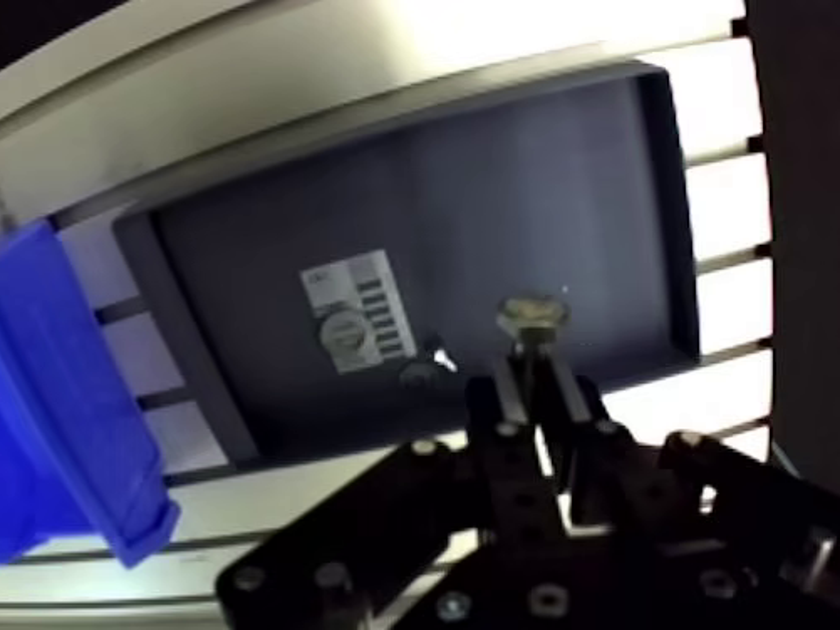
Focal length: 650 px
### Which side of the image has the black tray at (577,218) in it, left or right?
right

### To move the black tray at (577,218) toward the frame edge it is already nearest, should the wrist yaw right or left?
left

